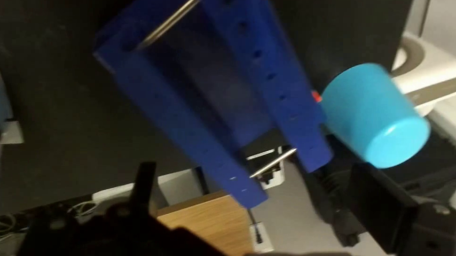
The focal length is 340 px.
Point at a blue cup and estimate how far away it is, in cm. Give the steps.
Position in the image: (375, 122)
Endpoints: (337, 75), (406, 160)
Apparent size = sqrt((406 - 337)^2 + (160 - 75)^2) = 109 px
True size ≈ 10.2 cm
Distance = focal length * true size / apparent size = 340 * 10.2 / 109 = 31.8 cm
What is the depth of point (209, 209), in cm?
82.8
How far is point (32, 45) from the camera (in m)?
0.27
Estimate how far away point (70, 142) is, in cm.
33.4
